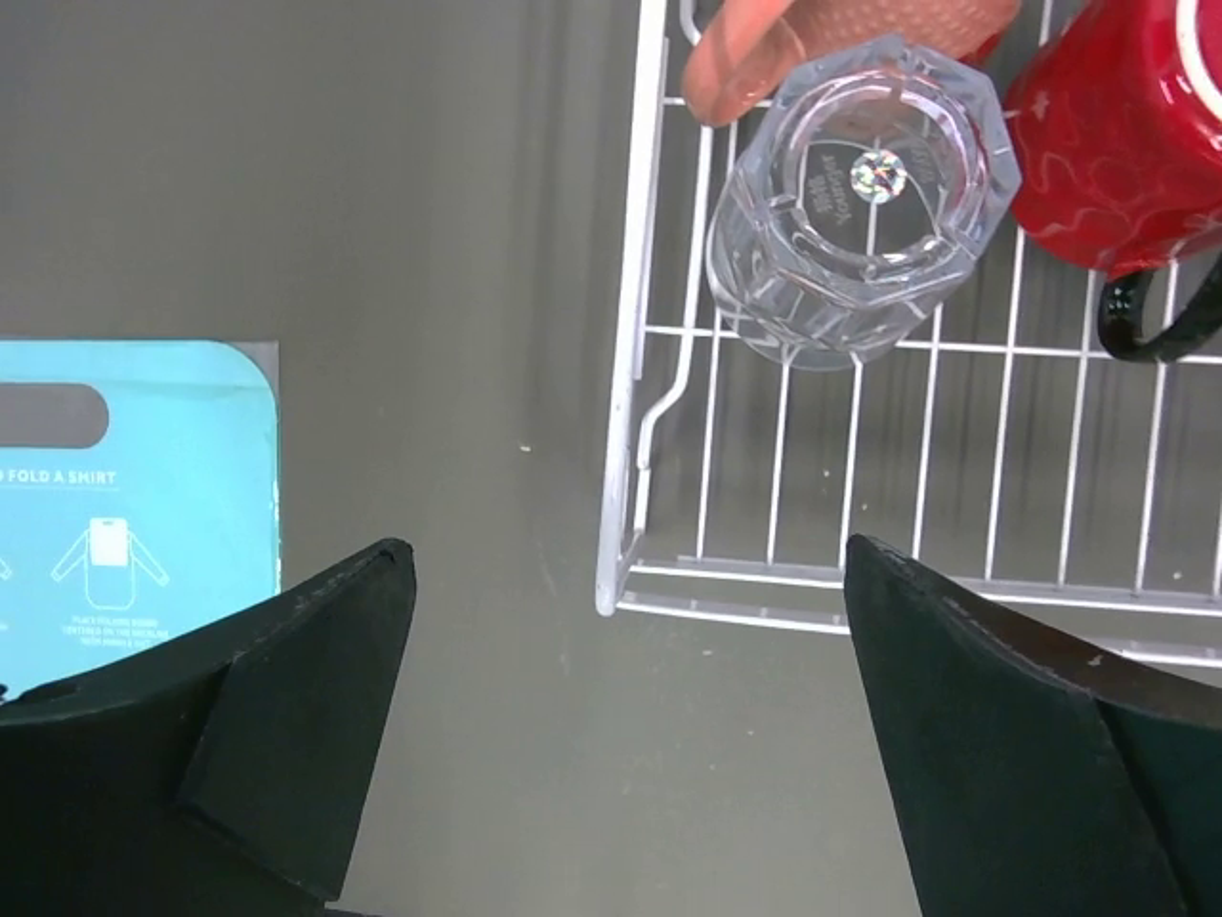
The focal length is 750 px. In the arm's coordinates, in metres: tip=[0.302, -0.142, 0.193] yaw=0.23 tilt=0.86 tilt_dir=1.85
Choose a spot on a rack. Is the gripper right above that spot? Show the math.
Rack: pixel (621, 480)
Where the gripper would land: (658, 498)
Gap right in the image ≈ -0.005 m
Gap up in the image ≈ 0.014 m
Image right, in the arm's axes = (cos(yaw), sin(yaw)) = (cos(0.23), sin(0.23)) = (0.974, 0.228)
Image up, in the arm's axes = (-sin(yaw), cos(yaw)) = (-0.228, 0.974)
Move = gap right * image right + gap up * image up = -0.005 * (0.974, 0.228) + 0.014 * (-0.228, 0.974) = (-0.008, 0.012) m
New position = tip + move = (0.302, -0.142) + (-0.008, 0.012) = (0.294, -0.130) m
Distance to move = sqrt((-0.008)^2 + 0.012^2) = 0.014 m
Lined up (within 0.02 m)? 0.014 < 0.02, so yes
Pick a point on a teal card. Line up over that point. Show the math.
Teal card: pixel (134, 497)
Where the gripper would land: (658, 498)
Gap right in the image ≈ -0.248 m
Gap up in the image ≈ 0.001 m
Image right, in the arm's axes = (cos(yaw), sin(yaw)) = (cos(0.23), sin(0.23)) = (0.974, 0.228)
Image up, in the arm's axes = (-sin(yaw), cos(yaw)) = (-0.228, 0.974)
Move = gap right * image right + gap up * image up = -0.248 * (0.974, 0.228) + 0.001 * (-0.228, 0.974) = (-0.242, -0.056) m
New position = tip + move = (0.302, -0.142) + (-0.242, -0.056) = (0.060, -0.198) m
Distance to move = sqrt((-0.242)^2 + (-0.056)^2) = 0.248 m
Lined up to begin with (within 0.02 m)? 0.248 >= 0.02, so no
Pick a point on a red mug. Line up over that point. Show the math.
Red mug: pixel (1117, 134)
Where the gripper would land: (658, 498)
Gap right in the image ≈ 0.128 m
Gap up in the image ≈ 0.105 m
Image right, in the arm's axes = (cos(yaw), sin(yaw)) = (cos(0.23), sin(0.23)) = (0.974, 0.228)
Image up, in the arm's axes = (-sin(yaw), cos(yaw)) = (-0.228, 0.974)
Move = gap right * image right + gap up * image up = 0.128 * (0.974, 0.228) + 0.105 * (-0.228, 0.974) = (0.101, 0.131) m
New position = tip + move = (0.302, -0.142) + (0.101, 0.131) = (0.403, -0.011) m
Distance to move = sqrt(0.101^2 + 0.131^2) = 0.165 m
Lined up to begin with (within 0.02 m)? 0.165 >= 0.02, so no
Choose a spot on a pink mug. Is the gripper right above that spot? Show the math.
Pink mug: pixel (736, 58)
Where the gripper would land: (658, 498)
Gap right in the image ≈ 0.026 m
Gap up in the image ≈ 0.130 m
Image right, in the arm's axes = (cos(yaw), sin(yaw)) = (cos(0.23), sin(0.23)) = (0.974, 0.228)
Image up, in the arm's axes = (-sin(yaw), cos(yaw)) = (-0.228, 0.974)
Move = gap right * image right + gap up * image up = 0.026 * (0.974, 0.228) + 0.130 * (-0.228, 0.974) = (-0.004, 0.133) m
New position = tip + move = (0.302, -0.142) + (-0.004, 0.133) = (0.298, -0.009) m
Distance to move = sqrt((-0.004)^2 + 0.133^2) = 0.133 m
Lined up (within 0.02 m)? 0.133 >= 0.02, so no
